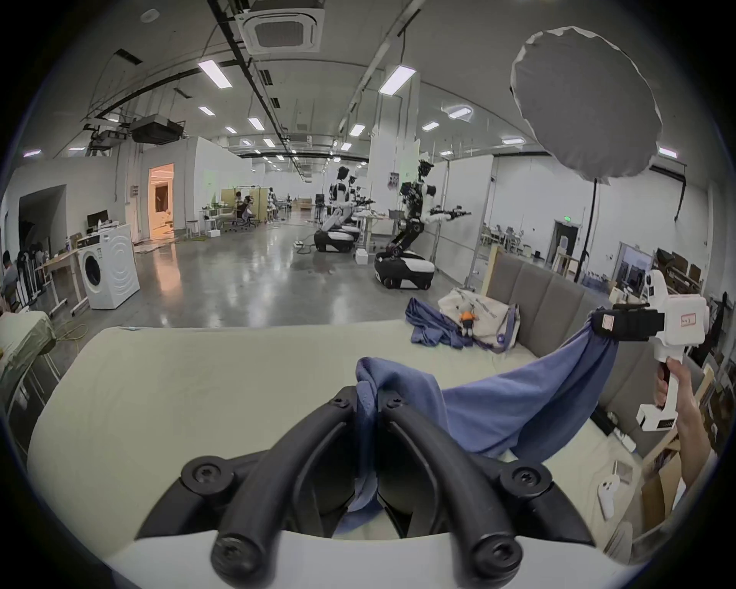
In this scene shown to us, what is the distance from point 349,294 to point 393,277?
54.0cm

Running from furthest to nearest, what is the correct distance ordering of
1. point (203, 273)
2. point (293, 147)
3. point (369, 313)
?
1. point (293, 147)
2. point (203, 273)
3. point (369, 313)

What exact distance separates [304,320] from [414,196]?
1767 mm

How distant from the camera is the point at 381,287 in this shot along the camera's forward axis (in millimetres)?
2573

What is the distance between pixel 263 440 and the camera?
0.373 m

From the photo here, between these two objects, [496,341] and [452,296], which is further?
[452,296]

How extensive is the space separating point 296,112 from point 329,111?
41.69 inches

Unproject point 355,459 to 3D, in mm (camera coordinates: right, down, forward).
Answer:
(-6, 77, 84)

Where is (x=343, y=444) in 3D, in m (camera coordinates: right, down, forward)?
(-0.010, 0.061, 0.075)

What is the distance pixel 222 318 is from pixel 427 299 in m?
2.080

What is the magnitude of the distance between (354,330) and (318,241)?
324.1 cm

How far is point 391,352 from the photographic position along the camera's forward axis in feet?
2.406

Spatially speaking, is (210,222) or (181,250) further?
(210,222)

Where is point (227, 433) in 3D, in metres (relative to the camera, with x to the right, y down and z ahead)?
(-0.319, 0.313, 0.362)

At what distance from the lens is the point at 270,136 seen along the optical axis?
17.637 ft

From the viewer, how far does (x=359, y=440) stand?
86mm

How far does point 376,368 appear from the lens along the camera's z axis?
0.110m

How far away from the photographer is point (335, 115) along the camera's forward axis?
17.984ft

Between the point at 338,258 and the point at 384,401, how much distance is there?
140.74 inches

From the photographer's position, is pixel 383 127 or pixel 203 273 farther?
pixel 383 127

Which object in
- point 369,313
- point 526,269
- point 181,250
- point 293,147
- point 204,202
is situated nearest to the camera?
point 526,269

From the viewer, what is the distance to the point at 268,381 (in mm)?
541

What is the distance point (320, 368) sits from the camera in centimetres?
62.5
